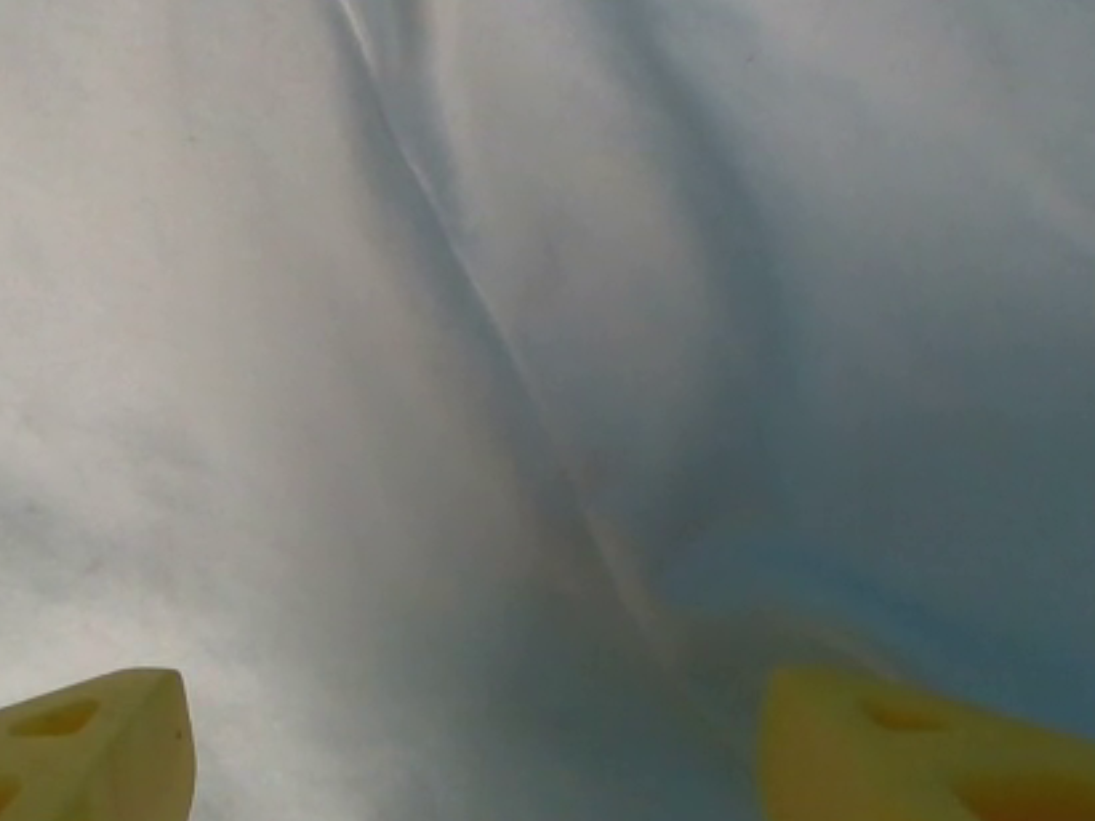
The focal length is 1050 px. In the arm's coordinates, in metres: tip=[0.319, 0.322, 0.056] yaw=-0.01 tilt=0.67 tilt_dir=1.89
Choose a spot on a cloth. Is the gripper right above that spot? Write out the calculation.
Cloth: at (379, 214)
Going straight down, the gripper lands at: (553, 659)
Gap right in the picture ≈ -0.023 m
Gap up in the picture ≈ 0.060 m
Picture right, in the arm's axes = (cos(yaw), sin(yaw)) = (cos(-0.01), sin(-0.01)) = (1.000, -0.010)
Picture up, in the arm's axes = (-sin(yaw), cos(yaw)) = (0.010, 1.000)
Move = gap right × picture right + gap up × picture up = -0.023 × (1.000, -0.010) + 0.060 × (0.010, 1.000) = (-0.022, 0.060) m
Goal = tip + move = (0.319, 0.322) + (-0.022, 0.060) = (0.297, 0.382) m
Distance to move = √((-0.022)² + 0.060²) = 0.064 m
Lined up (within 0.02 m)? 0.064 ≥ 0.02, so no
